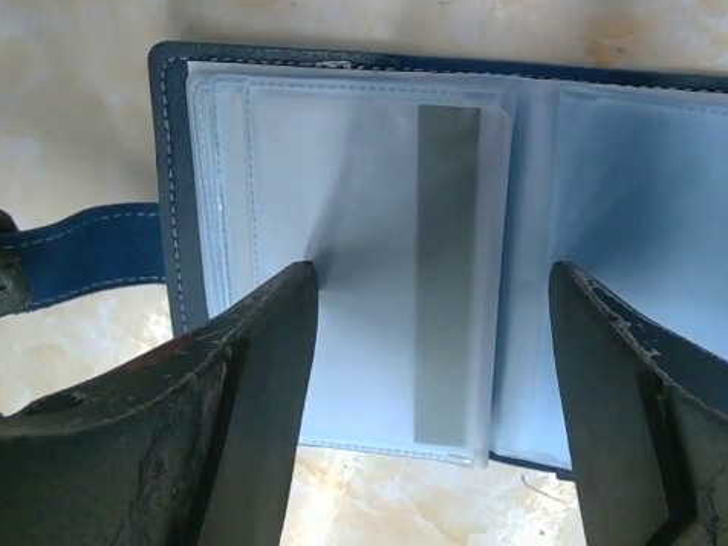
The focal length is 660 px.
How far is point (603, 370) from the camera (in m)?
0.100
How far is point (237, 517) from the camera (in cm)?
9.0
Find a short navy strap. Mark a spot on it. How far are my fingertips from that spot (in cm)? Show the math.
Where the fingertips would meet: pixel (432, 275), depth ≈ 14.9 cm
Short navy strap: pixel (91, 254), depth ≈ 14.9 cm
Forward = object depth − fingertip depth = 14.9 − 14.9 = 0.0 cm
Right of the fingertips ≈ -7.8 cm
Down from the fingertips ≈ -0.4 cm
Straight-line distance = √(forward² + right² + down²) = √(0.0² + (-7.8)² + (-0.4)²) = 7.8 cm
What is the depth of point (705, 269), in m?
0.143
